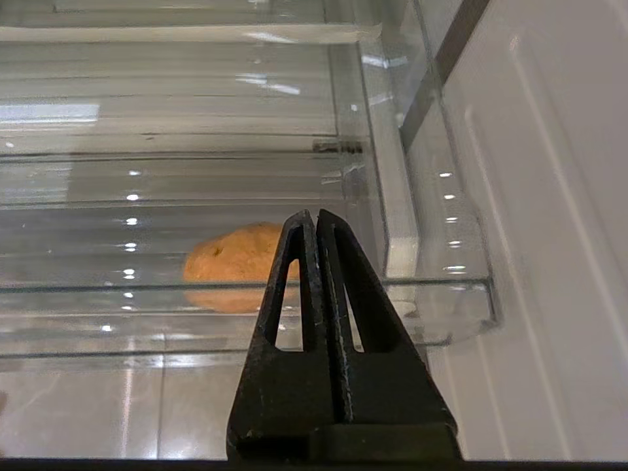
### Estimate the true distance between the point at (388, 214) and the food at (235, 265).
13.1 cm

### Checking: how far is the food at (235, 265) from my camera right now?
29.0 cm

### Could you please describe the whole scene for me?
The view looks into what appears to be an open fridge, with clear plastic or glass surfaces and a single rounded orange-brown item, possibly a sweet potato. A black two-fingered gripper reaches in from the bottom of the picture. A pale door panel is on the right, and a shiny tiled floor is visible at the lower left.

### What is the distance between the camera and the point at (119, 60)?
42.8 cm

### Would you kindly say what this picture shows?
A black gripper is held in front of a clear fridge compartment with a rounded orange-brown item inside.

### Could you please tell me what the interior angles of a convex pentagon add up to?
They add up to 540 degrees.

### Check which of the point at (457, 388) and the point at (252, 180) is farther from the camera.
the point at (252, 180)

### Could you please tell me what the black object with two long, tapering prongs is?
A gripper

